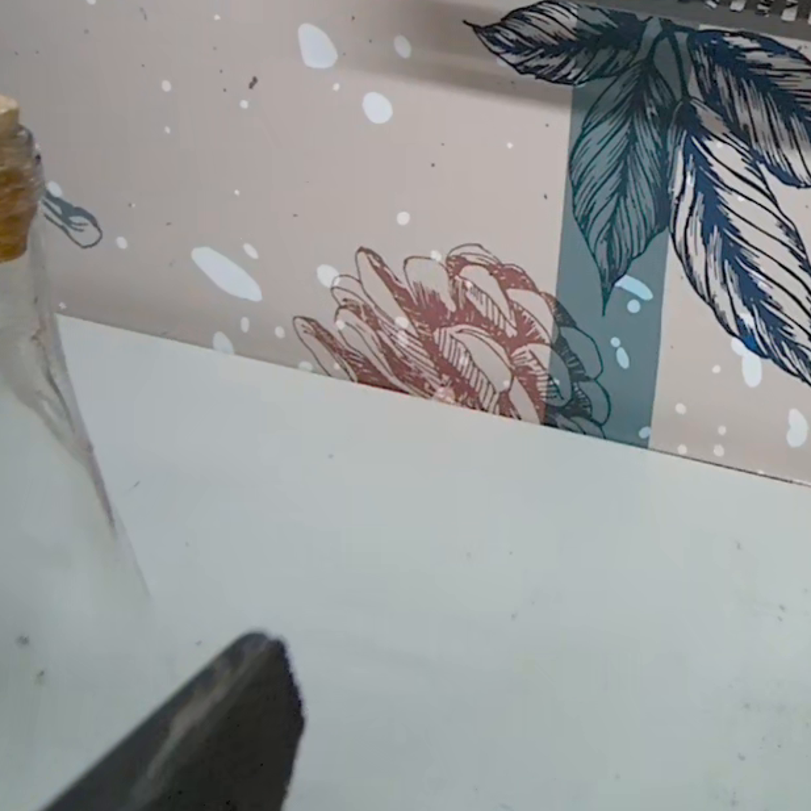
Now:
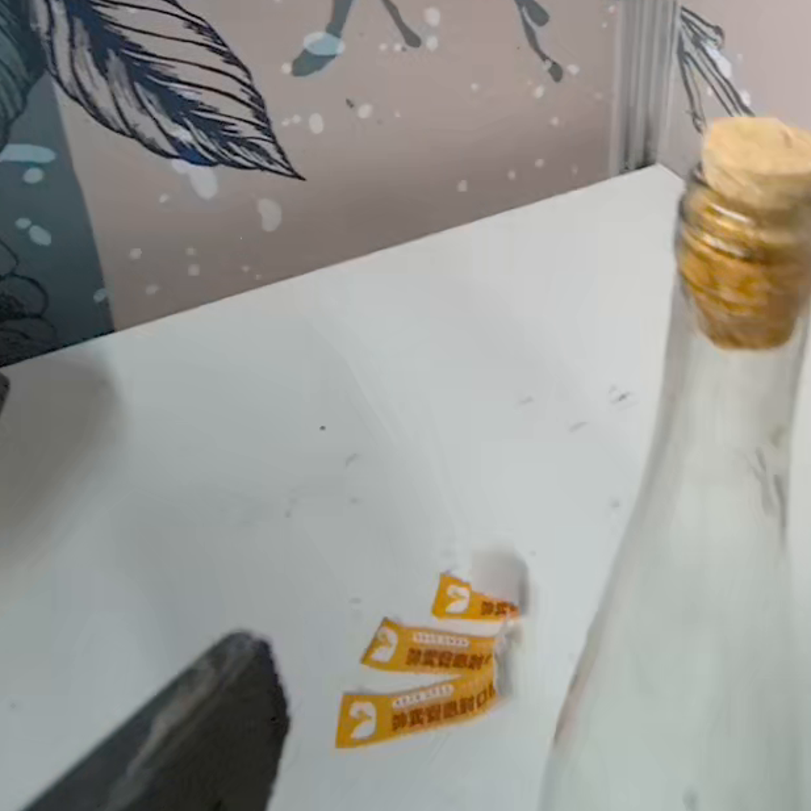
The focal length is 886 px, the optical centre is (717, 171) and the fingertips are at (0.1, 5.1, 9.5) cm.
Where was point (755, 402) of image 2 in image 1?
[6, 308]
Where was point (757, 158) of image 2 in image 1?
out of view
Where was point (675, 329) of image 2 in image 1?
out of view
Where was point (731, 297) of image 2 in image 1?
out of view
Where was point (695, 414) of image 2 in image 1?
out of view
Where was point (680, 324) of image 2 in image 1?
out of view
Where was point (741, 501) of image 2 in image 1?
[28, 398]
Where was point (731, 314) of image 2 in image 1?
out of view
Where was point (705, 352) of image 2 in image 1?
out of view
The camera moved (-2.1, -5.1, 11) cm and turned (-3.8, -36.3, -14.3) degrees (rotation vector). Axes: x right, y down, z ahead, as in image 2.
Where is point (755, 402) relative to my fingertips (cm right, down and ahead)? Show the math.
Match in image 1: (6, 308)
Lens distortion: small
With the camera's turn undone = (6, 308) rotated by (3.8, 36.3, 14.3) degrees = (674, 146)
Shift in y = 146 - 402 = -256 px
Pixels from centre = 146 - 171 = -25 px
Depth = (focal length * move down - pixels from centre * move ahead) / shift = (886 * (-5.1) - (-25) * 11) / (-256) = (-4518.6 - (-275)) / (-256) = -4243.6 / (-256) = 16.6 cm
Right of the camera ≈ 0.7 cm
Down from the camera ≈ 4.0 cm
From the fingertips = (right, down, depth) - fingertips = (0.7, 4.0, 16.6) - (0.1, 5.1, 9.5) = (0.6, -1.1, 7.1) cm
Between the fingers? no
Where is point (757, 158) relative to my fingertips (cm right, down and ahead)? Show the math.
Match in image 1: out of view, so can't triangulate
Estimated depth ≈ 15.4 cm
Right of the camera = (x - centre x) * depth / focal length = (757 - 717) * 15.4 / 886 = 0.7 cm
Down from the camera = (y - centre y) * depth / focal length = (158 - 171) * 15.4 / 886 = -0.2 cm
From the fingertips = (right, down, depth) - fingertips = (0.7, -0.2, 15.4) - (0.1, 5.1, 9.5) = (0.6, -5.3, 5.9) cm
Between the fingers? no
